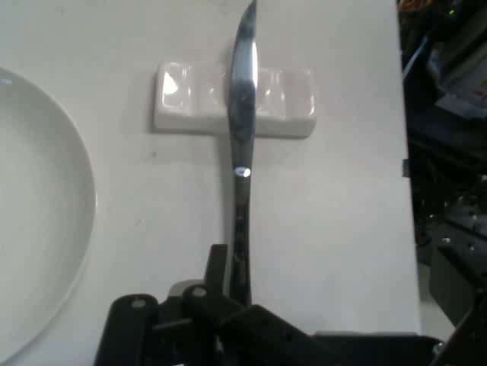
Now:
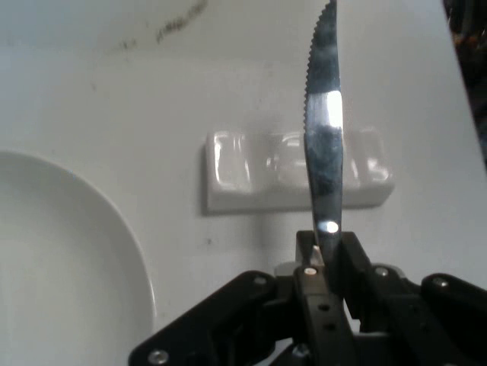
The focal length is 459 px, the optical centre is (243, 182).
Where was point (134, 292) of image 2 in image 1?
[84, 188]
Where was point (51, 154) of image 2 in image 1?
[21, 66]
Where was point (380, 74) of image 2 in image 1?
[325, 20]
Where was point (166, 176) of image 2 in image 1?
[121, 95]
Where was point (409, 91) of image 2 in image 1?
[349, 39]
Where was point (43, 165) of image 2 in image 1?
[12, 74]
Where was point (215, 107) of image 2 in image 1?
[171, 37]
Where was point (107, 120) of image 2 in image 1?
[72, 40]
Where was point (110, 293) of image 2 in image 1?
[65, 188]
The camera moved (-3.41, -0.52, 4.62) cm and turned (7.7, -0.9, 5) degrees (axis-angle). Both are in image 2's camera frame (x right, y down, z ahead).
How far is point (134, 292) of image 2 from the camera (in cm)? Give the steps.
In image 1: (84, 188)
Lens distortion: small
Without the rotation = (84, 188) rotated by (-7.7, 0.9, -5) degrees = (94, 264)
Parallax in x = 94 - 134 = -40 px
Pixels from centre = 94 - 243 = -149 px
Depth = (focal length × move right - pixels from centre × move ahead) / parallax = (459 × (-3.41) - (-149) × 4.62) / (-40) = (-1565.19 - (-688.38)) / (-40) = -876.81 / (-40) = 21.9 cm
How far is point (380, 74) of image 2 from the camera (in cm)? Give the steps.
In image 1: (325, 20)
Lens distortion: small
Without the rotation = (325, 20) rotated by (-7.7, 0.9, -5) degrees = (318, 80)
Parallax in x = 318 - 380 = -62 px
Pixels from centre = 318 - 243 = 75 px
Depth = (focal length × move right - pixels from centre × move ahead) / parallax = (459 × (-3.41) - 75 × 4.62) / (-62) = (-1565.19 - 346.5) / (-62) = -1911.69 / (-62) = 30.8 cm
